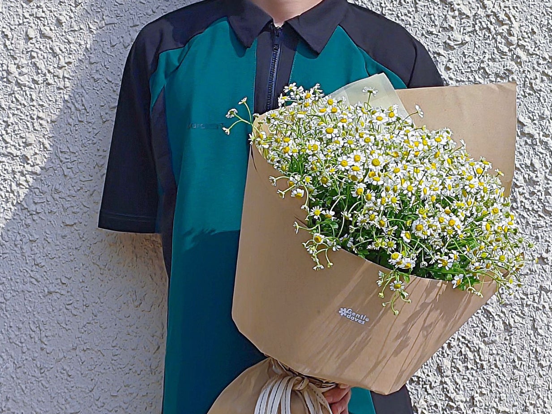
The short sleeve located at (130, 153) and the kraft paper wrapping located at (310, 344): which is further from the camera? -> short sleeve
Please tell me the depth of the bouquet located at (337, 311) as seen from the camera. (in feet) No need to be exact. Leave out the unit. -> 4
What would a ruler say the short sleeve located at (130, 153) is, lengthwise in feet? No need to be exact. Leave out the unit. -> 1
